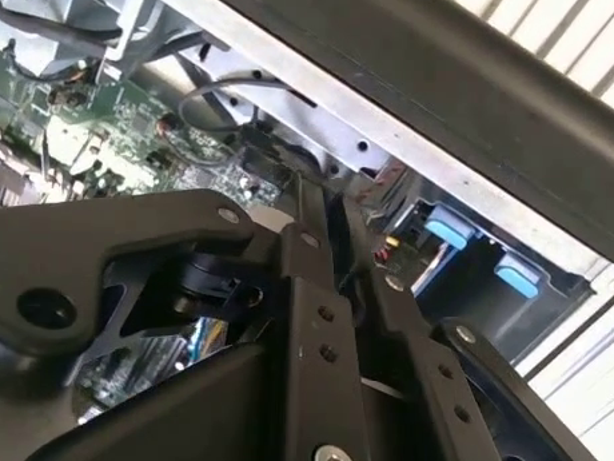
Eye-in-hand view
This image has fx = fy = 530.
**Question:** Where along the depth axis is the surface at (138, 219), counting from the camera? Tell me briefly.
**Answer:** The surface at (138, 219) lies at roughly 9.7 cm from the camera.

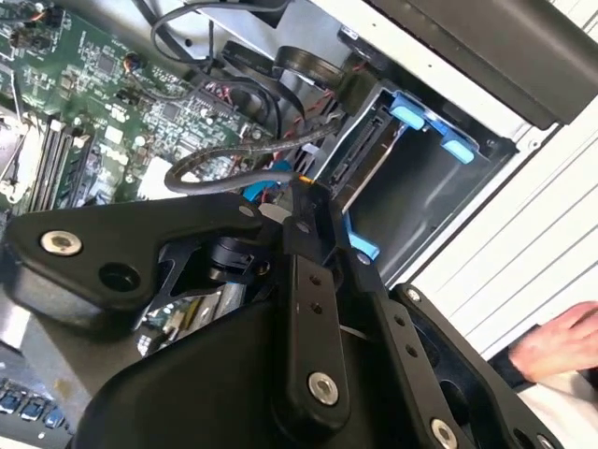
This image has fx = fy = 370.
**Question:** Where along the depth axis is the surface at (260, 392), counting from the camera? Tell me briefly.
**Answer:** The surface at (260, 392) lies at roughly 7.0 cm from the camera.

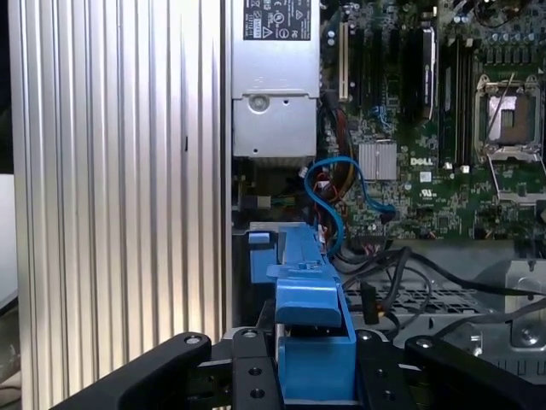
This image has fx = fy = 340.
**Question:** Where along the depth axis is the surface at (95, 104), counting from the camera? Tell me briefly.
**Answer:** The surface at (95, 104) lies at roughly 41.0 cm from the camera.

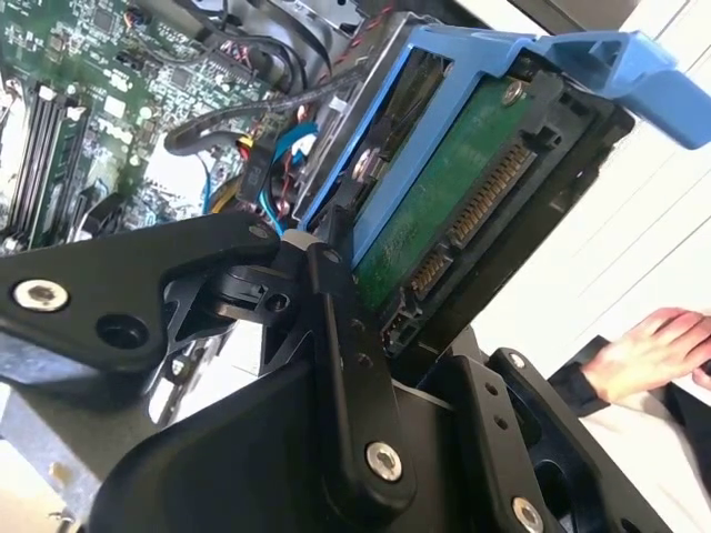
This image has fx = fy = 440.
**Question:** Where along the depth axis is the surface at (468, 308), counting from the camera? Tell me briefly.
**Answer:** The surface at (468, 308) lies at roughly 10.7 cm from the camera.

